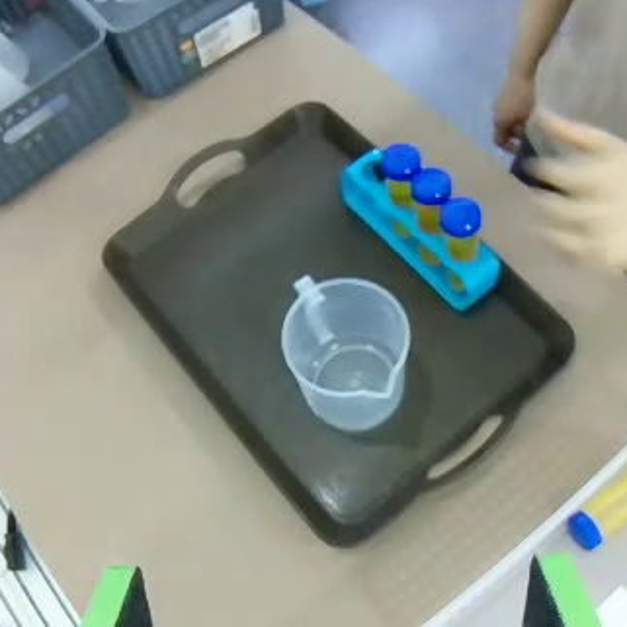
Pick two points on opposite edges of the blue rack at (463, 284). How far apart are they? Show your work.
True size ≈ 17.3 cm
Edge pixels: (354, 163), (485, 292)
Size in pixels = √((485 - 354)² + (292 - 163)²) = 184 px
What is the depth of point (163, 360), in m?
0.664
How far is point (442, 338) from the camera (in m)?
0.639
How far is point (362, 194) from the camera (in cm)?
66.1
